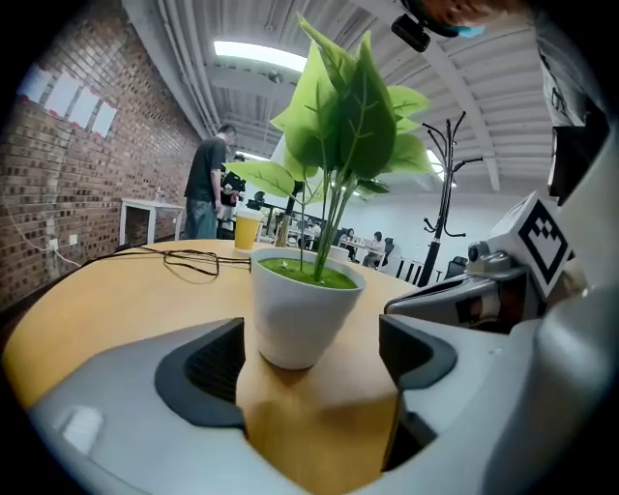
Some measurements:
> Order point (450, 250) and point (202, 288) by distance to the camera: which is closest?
Point (202, 288).
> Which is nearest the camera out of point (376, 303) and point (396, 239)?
Point (376, 303) is the nearer one.
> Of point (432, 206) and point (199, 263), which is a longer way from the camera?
Point (432, 206), I'd say.
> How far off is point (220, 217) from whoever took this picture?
1.90 m.
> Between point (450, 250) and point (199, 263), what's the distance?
Looks like 4.21 m.
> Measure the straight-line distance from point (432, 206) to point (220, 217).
The distance is about 4.73 m.
